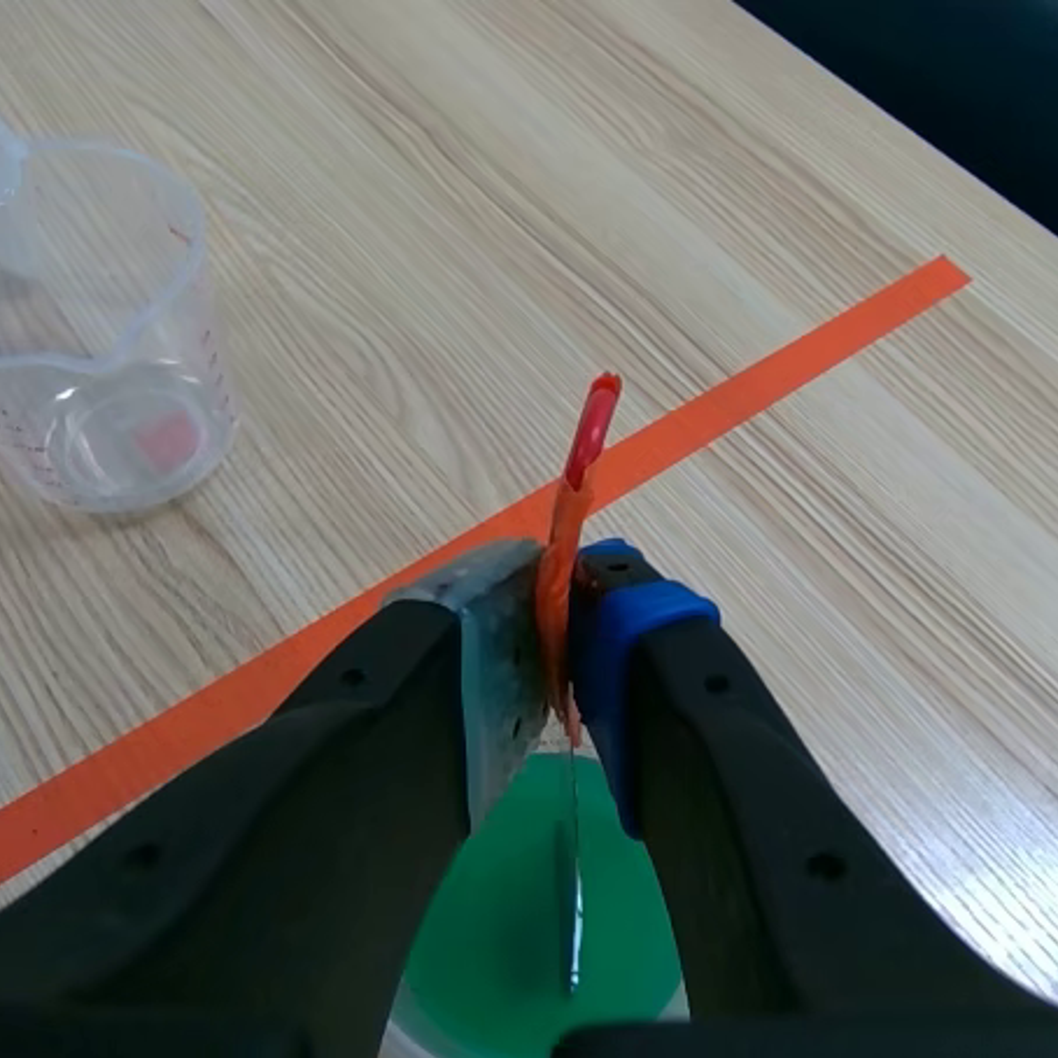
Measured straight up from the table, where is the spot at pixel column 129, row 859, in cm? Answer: Its height is 20.7 cm.
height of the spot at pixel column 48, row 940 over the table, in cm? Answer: Its height is 21.2 cm.
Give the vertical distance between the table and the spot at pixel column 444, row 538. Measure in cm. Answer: Its height is 0.0 cm.
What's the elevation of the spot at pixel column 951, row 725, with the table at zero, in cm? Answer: It's 0.0 cm up.
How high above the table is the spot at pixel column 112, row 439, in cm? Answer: It's 5.0 cm up.
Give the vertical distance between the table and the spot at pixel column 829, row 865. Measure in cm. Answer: Its height is 21.0 cm.
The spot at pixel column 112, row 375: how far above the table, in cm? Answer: Its height is 8.2 cm.
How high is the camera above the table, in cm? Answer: It's 27.7 cm up.
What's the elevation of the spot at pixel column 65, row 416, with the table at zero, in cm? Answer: It's 6.5 cm up.
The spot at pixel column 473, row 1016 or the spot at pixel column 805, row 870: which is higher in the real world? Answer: It's the spot at pixel column 805, row 870.
